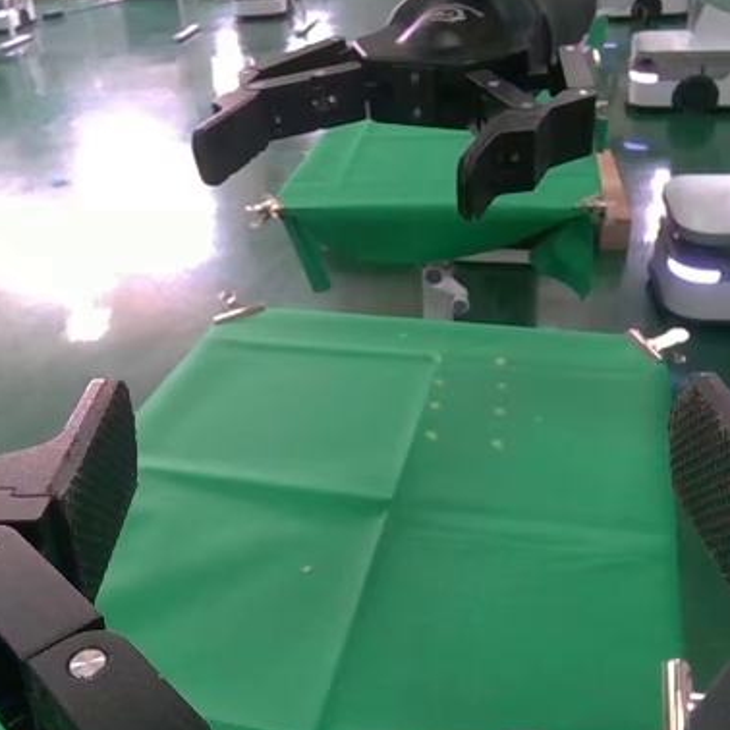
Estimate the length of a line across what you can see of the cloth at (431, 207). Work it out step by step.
Actual size ≈ 49.8 cm
Edges: (282, 205), (583, 210)
Size in the image = √((583 - 282)² + (210 - 205)²) = 301 px
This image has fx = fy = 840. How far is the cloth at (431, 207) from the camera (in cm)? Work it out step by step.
Depth = focal length × actual size / size in the image = 840 × 49.8 / 301 = 139.0 cm
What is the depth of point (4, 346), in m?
2.22
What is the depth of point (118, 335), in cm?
226.3
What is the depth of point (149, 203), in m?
2.98
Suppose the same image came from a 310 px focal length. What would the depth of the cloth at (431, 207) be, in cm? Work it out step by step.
Depth = focal length × actual size / size in the image = 310 × 49.8 / 301 = 51.3 cm
